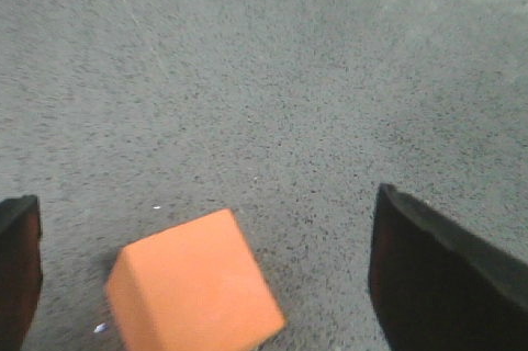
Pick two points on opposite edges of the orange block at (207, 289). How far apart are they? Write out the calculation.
Actual span ≈ 7.9 cm
Edges: (121, 332), (257, 265)
Span in pixels = √((257 − 121)² + (332 − 265)²) = 152 px
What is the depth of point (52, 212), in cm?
31.5
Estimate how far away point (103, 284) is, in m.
0.297
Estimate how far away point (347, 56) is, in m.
0.482
